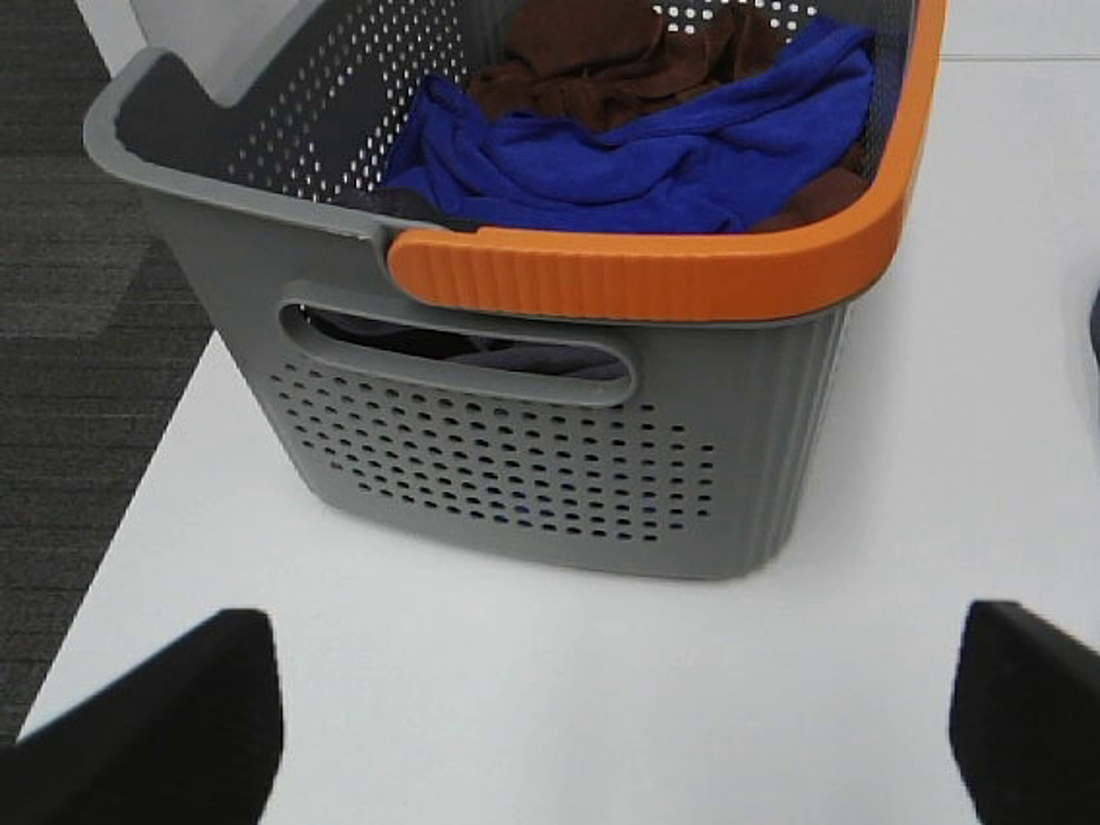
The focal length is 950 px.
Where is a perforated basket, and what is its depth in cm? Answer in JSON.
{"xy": [661, 469], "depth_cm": 34.0}
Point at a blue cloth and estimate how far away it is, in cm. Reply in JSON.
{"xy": [717, 163], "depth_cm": 51.6}
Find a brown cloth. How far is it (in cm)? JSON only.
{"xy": [601, 62], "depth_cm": 56.6}
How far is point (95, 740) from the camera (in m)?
0.085
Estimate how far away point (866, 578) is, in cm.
40.9
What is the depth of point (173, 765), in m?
0.094
